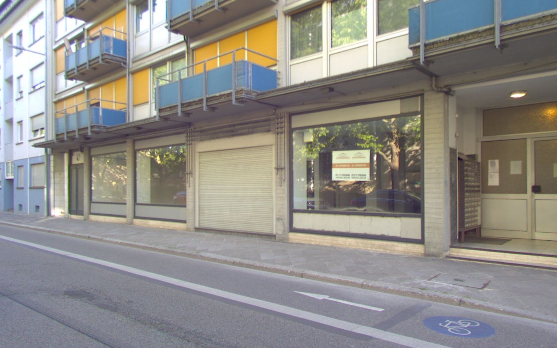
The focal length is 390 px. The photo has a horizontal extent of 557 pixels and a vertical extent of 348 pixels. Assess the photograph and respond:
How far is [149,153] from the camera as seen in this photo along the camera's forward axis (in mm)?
16169

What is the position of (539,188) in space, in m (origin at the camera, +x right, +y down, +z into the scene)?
(5.79, 0.32, 8.86)

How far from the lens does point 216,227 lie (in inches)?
488

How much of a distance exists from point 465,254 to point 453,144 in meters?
2.14

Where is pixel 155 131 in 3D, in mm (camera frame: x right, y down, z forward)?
(-4495, -1484, 14244)

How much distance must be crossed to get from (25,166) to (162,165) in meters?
9.58

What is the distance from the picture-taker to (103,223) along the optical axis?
676 inches

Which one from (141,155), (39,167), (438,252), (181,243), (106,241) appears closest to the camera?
(438,252)

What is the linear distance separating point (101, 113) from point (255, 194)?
770 cm

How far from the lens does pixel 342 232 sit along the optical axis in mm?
9455

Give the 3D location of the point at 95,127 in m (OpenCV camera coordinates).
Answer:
(-6.97, -1.71, 14.83)

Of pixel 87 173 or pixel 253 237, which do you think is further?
pixel 87 173

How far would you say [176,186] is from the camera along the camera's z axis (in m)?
21.9

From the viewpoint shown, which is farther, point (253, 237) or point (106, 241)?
point (106, 241)

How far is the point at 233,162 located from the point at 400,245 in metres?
5.56

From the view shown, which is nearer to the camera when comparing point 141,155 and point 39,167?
point 141,155

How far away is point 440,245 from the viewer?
25.7 ft

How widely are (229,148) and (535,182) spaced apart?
798 cm

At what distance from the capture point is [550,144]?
8.82 m

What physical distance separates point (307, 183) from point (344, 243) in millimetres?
2236

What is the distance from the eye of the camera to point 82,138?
1575 centimetres

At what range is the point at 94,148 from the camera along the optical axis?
1788cm

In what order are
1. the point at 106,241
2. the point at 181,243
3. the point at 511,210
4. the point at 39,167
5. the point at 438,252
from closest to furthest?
1. the point at 438,252
2. the point at 511,210
3. the point at 181,243
4. the point at 106,241
5. the point at 39,167
